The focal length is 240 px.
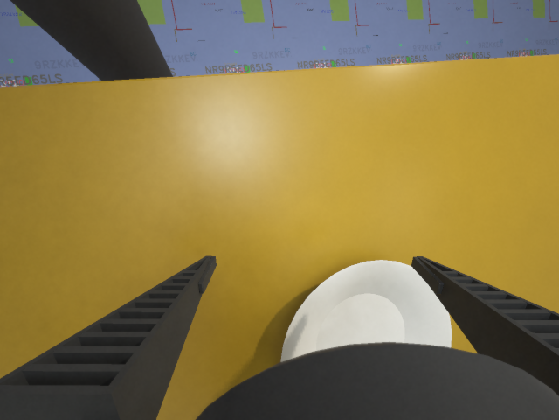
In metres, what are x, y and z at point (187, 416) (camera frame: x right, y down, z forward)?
(-0.068, 0.152, 0.177)

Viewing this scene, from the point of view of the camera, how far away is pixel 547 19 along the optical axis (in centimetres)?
119.2

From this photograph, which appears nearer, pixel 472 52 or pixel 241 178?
pixel 241 178

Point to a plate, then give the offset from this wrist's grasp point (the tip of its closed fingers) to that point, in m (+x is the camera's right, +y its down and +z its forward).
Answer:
(369,311), offset (0.054, 0.055, 0.064)

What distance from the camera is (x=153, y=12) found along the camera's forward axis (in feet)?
2.726

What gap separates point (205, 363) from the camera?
177 millimetres

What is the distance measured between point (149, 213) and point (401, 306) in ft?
0.685

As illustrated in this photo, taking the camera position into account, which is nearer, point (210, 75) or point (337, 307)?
point (210, 75)

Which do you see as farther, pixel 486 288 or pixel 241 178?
pixel 241 178

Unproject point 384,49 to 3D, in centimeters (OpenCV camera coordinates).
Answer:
(44.6, -67.9, 102.2)

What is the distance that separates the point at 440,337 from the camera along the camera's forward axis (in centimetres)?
20.0

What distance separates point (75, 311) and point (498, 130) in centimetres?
36.1

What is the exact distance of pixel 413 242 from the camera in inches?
8.16

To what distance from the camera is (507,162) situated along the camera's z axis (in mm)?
222

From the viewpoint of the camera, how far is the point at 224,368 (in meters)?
0.180

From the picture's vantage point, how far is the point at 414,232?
0.207 meters

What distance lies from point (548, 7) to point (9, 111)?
2045 mm

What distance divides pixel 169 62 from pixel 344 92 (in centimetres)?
90.9
